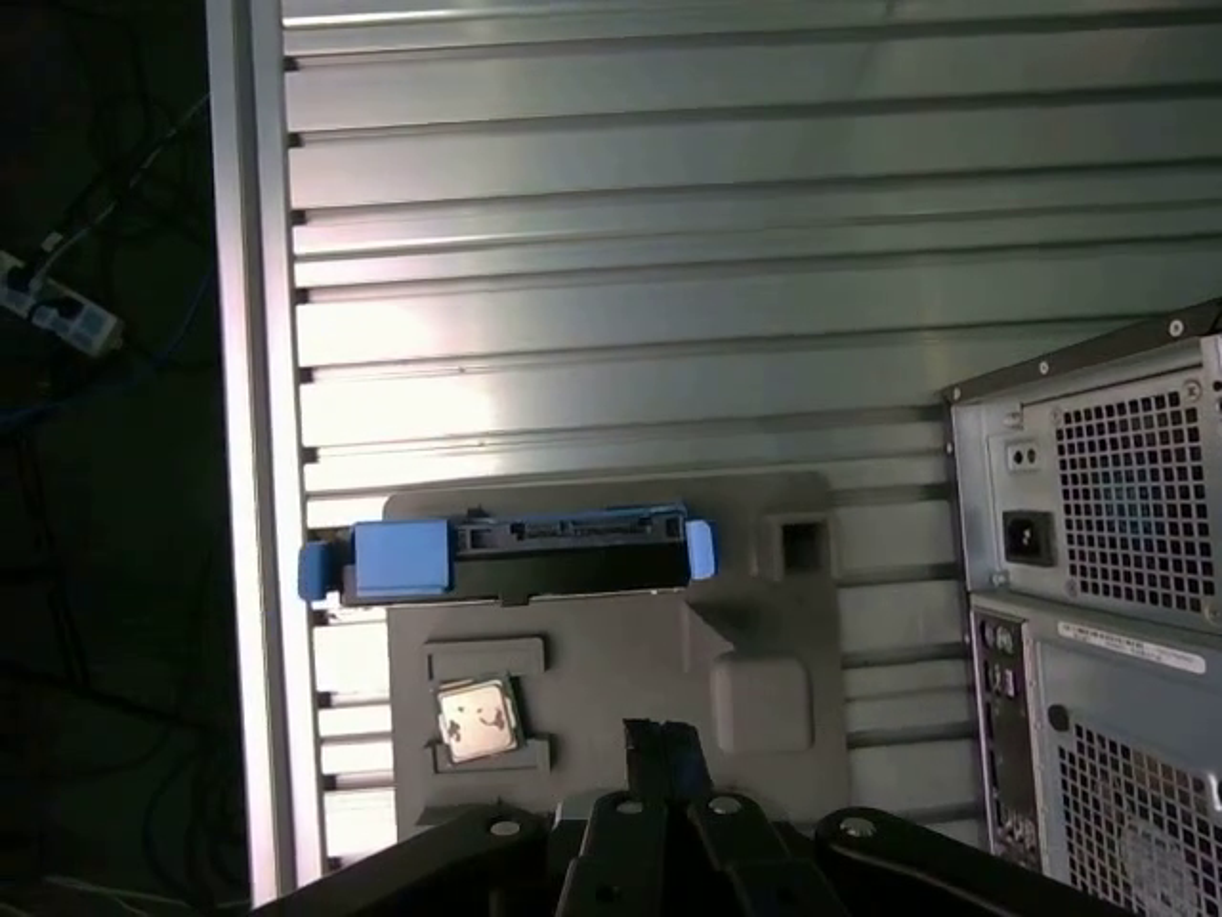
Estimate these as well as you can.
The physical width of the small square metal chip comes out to 3.7 centimetres.
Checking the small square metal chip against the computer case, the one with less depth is the computer case.
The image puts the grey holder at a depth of 36.1 centimetres.
